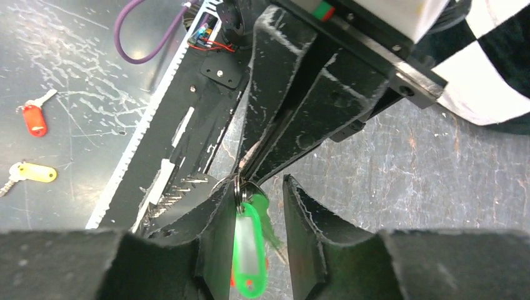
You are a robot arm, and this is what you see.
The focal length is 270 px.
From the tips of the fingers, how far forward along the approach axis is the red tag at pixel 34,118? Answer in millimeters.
210 millimeters

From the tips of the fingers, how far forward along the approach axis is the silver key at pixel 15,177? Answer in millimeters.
135 millimeters

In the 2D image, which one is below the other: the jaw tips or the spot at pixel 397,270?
the spot at pixel 397,270

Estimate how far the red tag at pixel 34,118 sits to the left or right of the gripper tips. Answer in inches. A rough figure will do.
left 14 inches

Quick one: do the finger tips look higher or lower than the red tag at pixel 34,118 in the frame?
lower

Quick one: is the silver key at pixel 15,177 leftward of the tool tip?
yes

